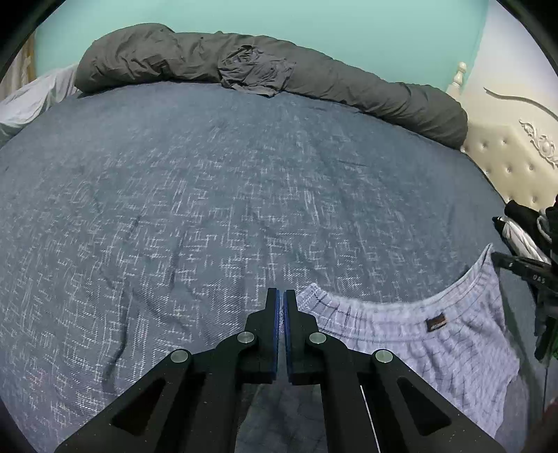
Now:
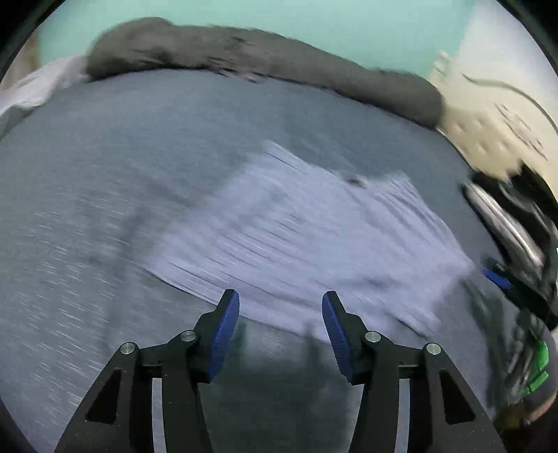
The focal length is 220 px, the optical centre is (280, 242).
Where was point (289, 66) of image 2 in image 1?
[305, 78]
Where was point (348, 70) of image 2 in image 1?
[370, 83]
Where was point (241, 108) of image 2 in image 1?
[256, 133]
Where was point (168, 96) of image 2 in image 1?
[160, 116]
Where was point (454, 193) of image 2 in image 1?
[490, 228]
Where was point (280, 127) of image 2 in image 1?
[311, 162]
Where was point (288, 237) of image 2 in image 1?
hidden
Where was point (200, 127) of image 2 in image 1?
[200, 165]
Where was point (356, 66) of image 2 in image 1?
[377, 78]
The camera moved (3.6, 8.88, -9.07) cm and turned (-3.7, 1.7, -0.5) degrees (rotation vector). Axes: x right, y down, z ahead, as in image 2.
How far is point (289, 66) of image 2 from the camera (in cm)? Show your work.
Same point in image 1: (305, 78)
Lens distortion: too large to triangulate
Depth ≈ 59.7 cm
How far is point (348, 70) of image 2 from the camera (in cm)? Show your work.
Same point in image 1: (370, 83)
Lens distortion: too large to triangulate
Depth ≈ 63.6 cm
